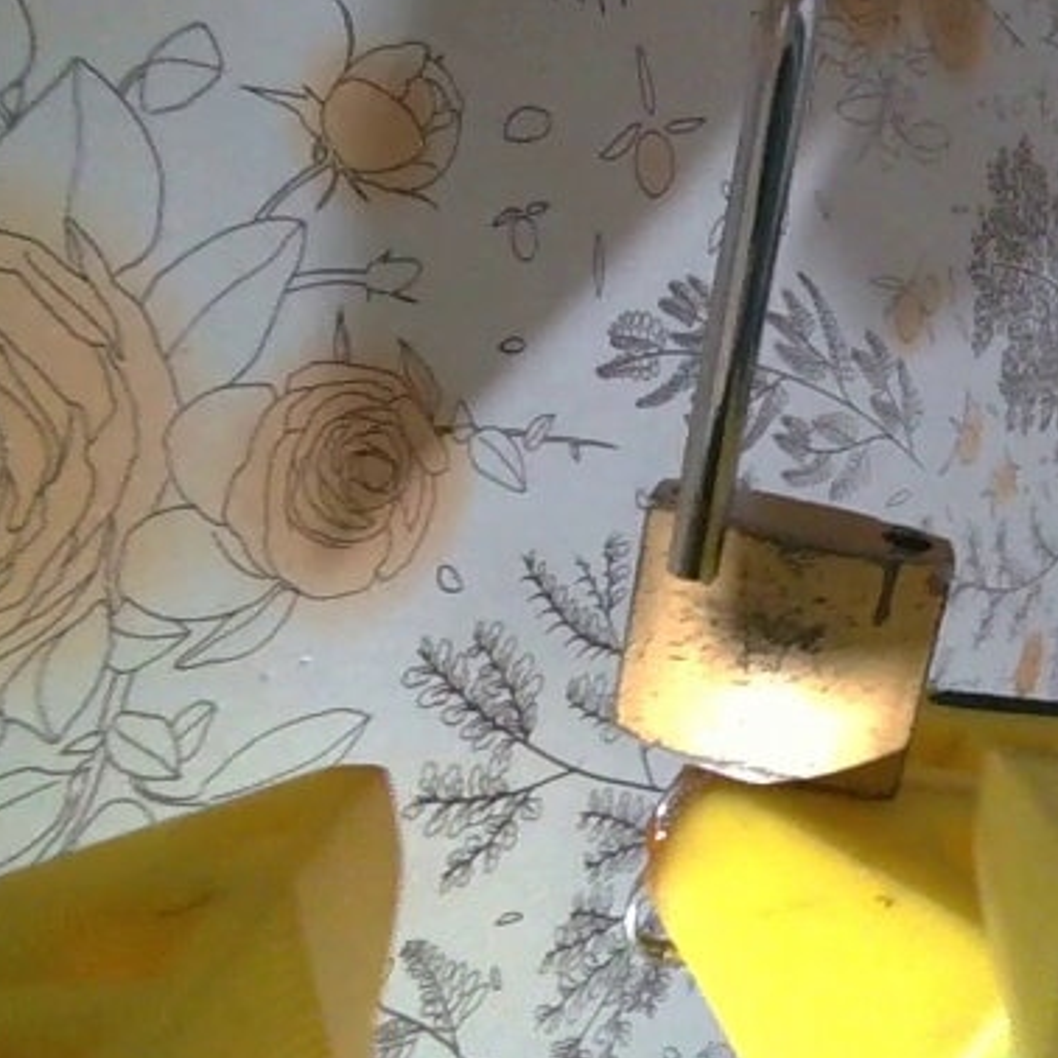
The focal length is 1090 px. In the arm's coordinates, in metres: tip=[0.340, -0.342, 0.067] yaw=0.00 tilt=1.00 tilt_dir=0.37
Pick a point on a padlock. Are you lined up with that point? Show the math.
Padlock: pixel (776, 656)
Spot straight below the gripper: (334, 694)
Error right in the image ≈ 0.013 m
Error up in the image ≈ 0.011 m
Image right, in the arm's axes = (cos(yaw), sin(yaw)) = (cos(0.00), sin(0.00)) = (1.000, 0.000)
Image up, in the arm's axes = (-sin(yaw), cos(yaw)) = (0.000, 1.000)
Move = error right * image right + error up * image up = 0.013 * (1.000, 0.000) + 0.011 * (0.000, 1.000) = (0.013, 0.011) m
New position = tip + move = (0.340, -0.342) + (0.013, 0.011) = (0.353, -0.331) m
Length of the move = sqrt(0.013^2 + 0.011^2) = 0.017 m
Lined up (within 0.02 m)? 0.017 < 0.02, so yes
